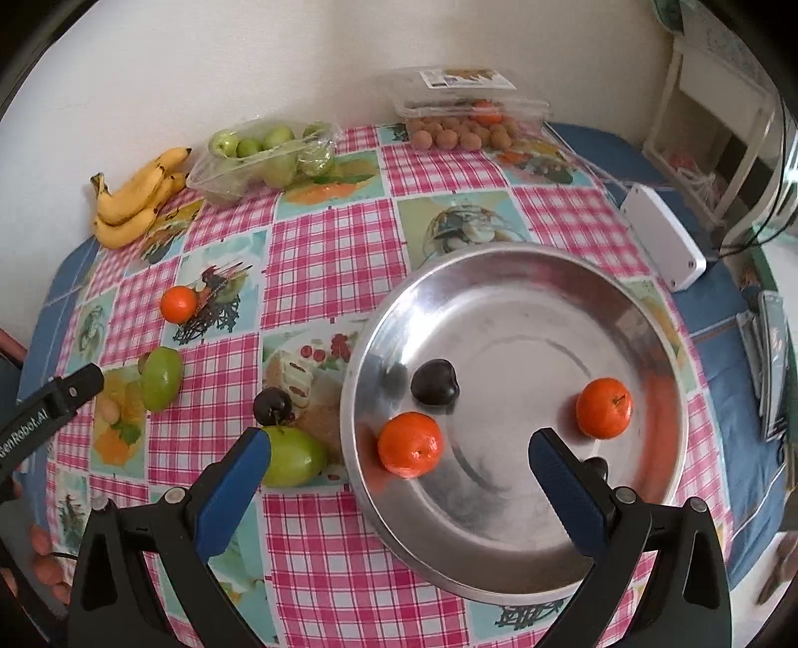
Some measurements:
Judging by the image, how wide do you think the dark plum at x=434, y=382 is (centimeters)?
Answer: That'd be about 2.9 centimeters.
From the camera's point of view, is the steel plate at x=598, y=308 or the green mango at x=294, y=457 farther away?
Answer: I think the steel plate.
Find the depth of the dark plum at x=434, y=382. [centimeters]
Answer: Depth: 17.7 centimeters.
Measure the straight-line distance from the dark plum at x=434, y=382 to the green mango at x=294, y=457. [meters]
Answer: Best guess: 0.092 meters.
